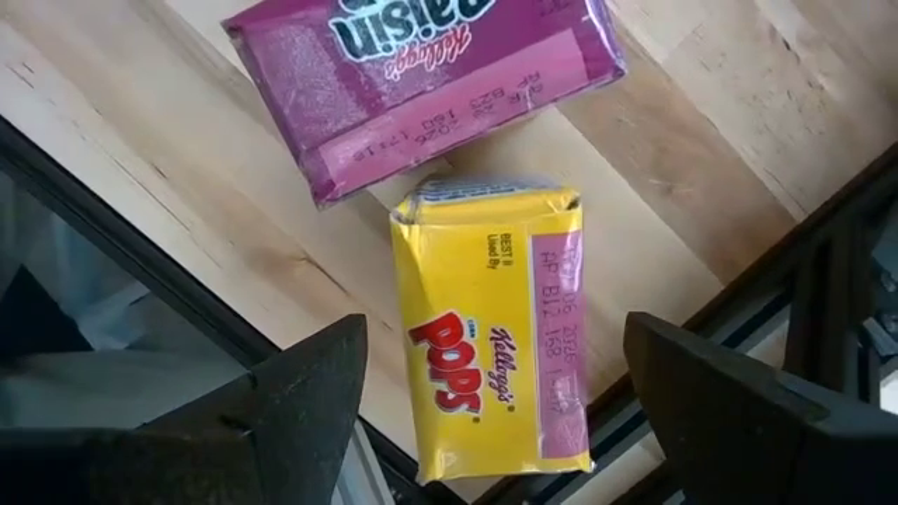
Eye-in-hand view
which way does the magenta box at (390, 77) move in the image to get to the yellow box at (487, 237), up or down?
down
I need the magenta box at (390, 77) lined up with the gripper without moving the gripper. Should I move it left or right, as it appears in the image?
right
